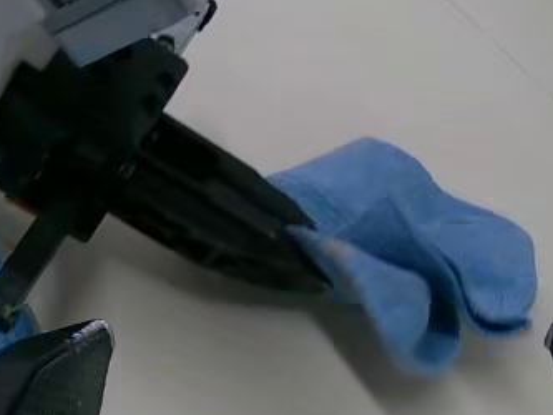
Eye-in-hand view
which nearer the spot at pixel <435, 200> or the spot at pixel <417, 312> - the spot at pixel <417, 312>
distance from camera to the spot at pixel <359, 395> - 8 inches
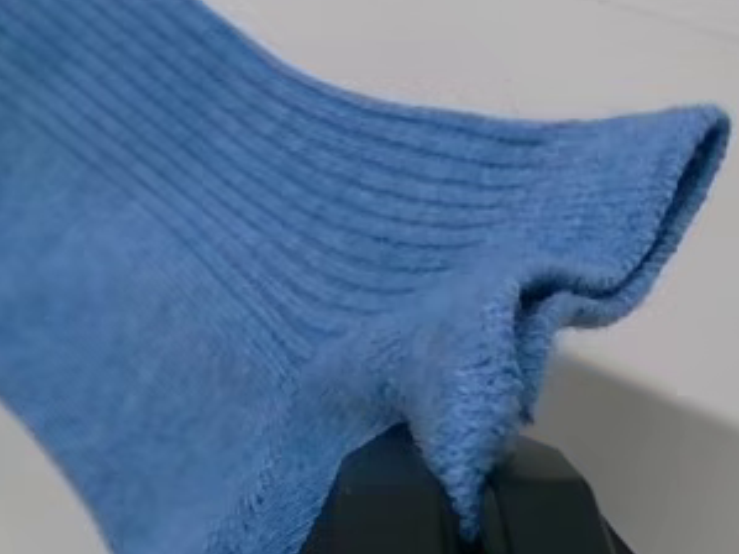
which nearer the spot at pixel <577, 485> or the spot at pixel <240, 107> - the spot at pixel <577, 485>
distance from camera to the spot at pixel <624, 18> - 10 inches
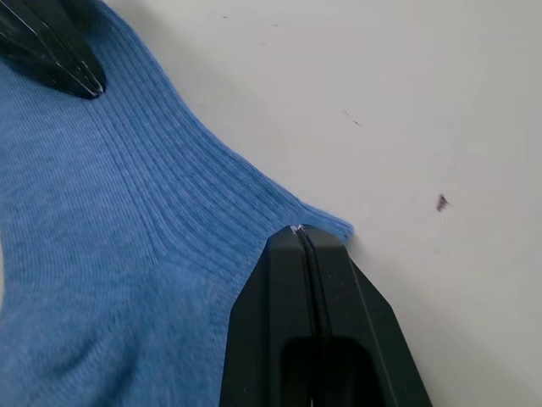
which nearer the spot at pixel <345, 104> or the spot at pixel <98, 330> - the spot at pixel <98, 330>
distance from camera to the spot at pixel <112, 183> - 5 inches
